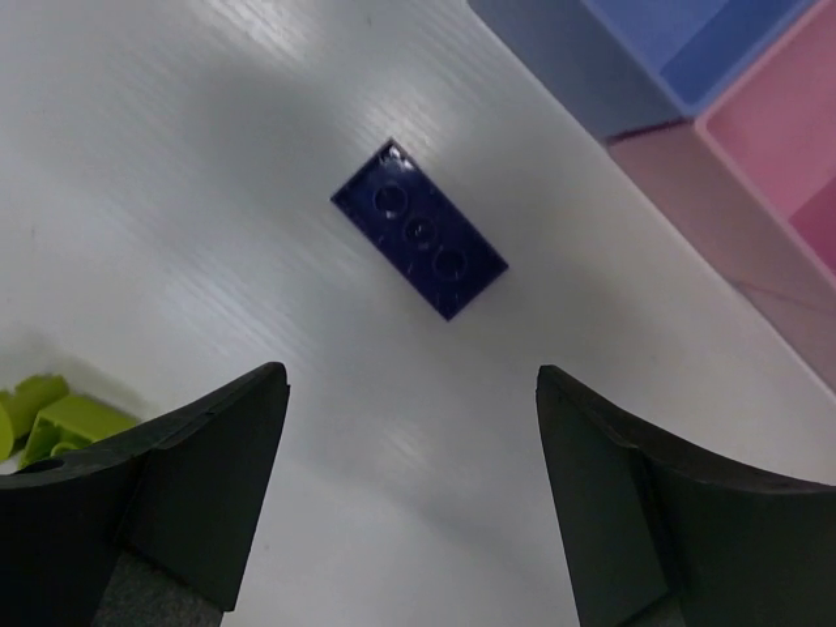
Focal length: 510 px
The approach-axis offset between the TCP and the wider pink tray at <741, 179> is 23 mm.
With respect to the gripper tips, the lateral displacement of the dark blue lego at <389, 199> is 9 mm left.
The approach-axis offset between the TCP and the dark blue lego at <389, 199> is 71 mm.
With respect to the gripper tips, the lateral displacement of the wider pink tray is 82 mm right.
